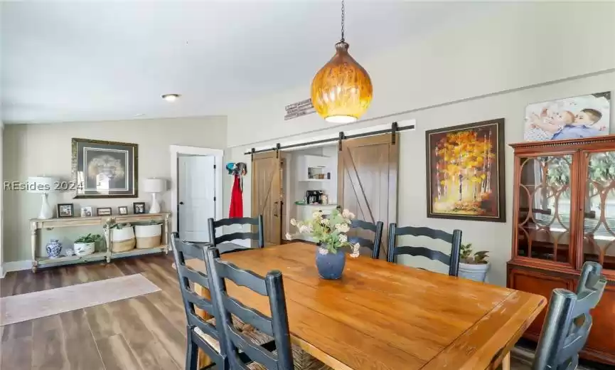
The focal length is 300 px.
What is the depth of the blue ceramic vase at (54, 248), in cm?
457.4
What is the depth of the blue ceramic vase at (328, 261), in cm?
166.1
